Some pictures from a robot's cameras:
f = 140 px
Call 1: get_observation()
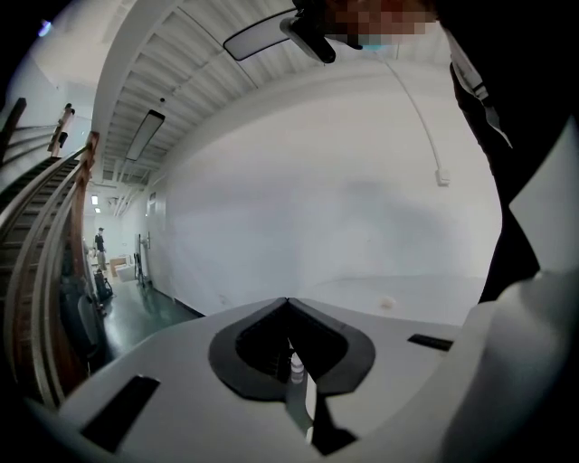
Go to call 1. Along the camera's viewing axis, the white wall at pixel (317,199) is 84 cm out.
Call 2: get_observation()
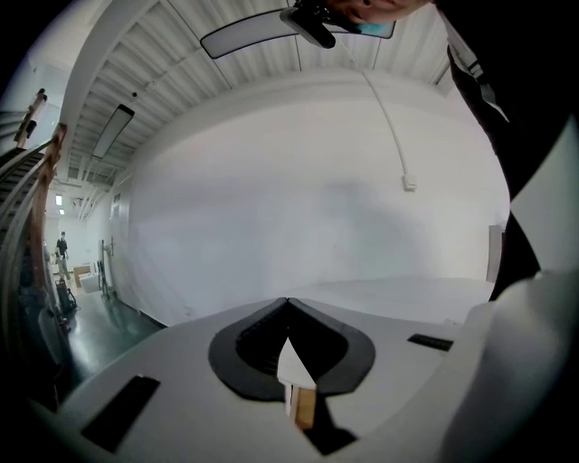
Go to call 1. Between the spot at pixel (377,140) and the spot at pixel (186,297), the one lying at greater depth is the spot at pixel (186,297).
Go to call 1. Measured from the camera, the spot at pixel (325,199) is 82 cm away.
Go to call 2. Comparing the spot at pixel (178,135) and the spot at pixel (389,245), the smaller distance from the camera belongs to the spot at pixel (389,245).
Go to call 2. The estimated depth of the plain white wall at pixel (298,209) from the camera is 81 cm.
